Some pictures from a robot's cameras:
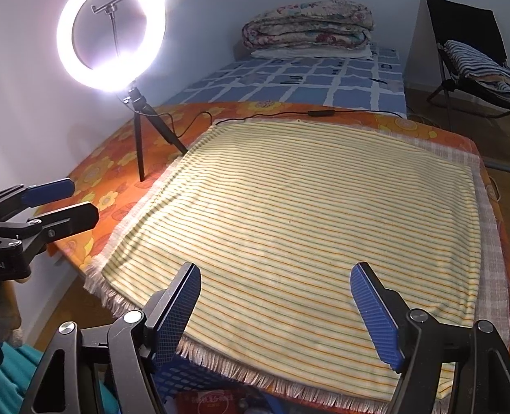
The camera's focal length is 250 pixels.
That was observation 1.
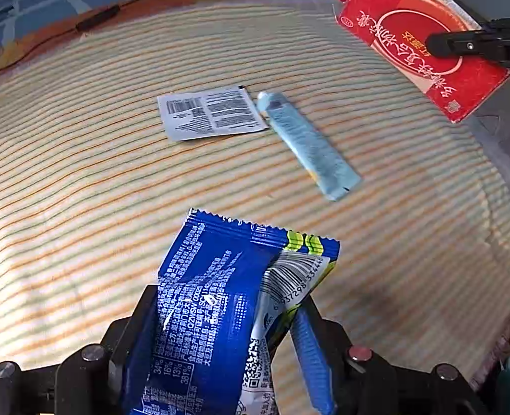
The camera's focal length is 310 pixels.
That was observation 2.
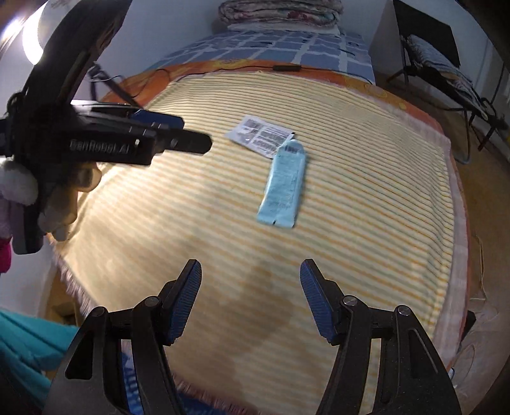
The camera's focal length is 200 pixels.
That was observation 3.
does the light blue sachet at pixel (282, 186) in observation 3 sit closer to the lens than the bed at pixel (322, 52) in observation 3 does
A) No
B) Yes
B) Yes
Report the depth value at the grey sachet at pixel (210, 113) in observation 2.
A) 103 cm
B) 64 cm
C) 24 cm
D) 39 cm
C) 24 cm
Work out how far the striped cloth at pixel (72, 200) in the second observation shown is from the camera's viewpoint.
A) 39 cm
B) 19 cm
B) 19 cm
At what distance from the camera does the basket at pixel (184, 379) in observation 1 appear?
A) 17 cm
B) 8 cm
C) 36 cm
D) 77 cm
C) 36 cm
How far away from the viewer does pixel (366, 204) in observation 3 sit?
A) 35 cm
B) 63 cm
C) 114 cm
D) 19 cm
D) 19 cm
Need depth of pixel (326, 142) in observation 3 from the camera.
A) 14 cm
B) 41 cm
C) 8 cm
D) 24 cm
D) 24 cm
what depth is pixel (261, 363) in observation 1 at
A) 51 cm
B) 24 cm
B) 24 cm
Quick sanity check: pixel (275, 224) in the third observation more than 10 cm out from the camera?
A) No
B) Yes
B) Yes
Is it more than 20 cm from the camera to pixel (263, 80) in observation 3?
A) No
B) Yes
B) Yes
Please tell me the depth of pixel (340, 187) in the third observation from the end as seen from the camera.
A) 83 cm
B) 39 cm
B) 39 cm
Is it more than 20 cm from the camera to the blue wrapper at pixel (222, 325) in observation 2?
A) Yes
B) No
B) No
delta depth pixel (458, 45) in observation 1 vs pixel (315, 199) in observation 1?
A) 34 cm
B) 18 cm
A) 34 cm
